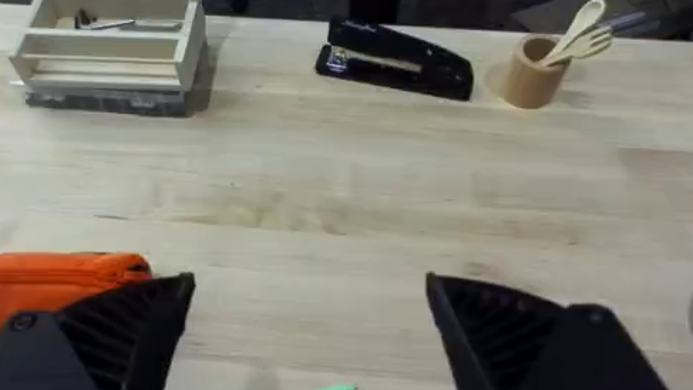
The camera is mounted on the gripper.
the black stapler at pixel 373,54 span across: 6.1 cm
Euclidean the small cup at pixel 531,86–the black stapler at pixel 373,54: 17.7 cm
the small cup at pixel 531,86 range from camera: 57.0 cm
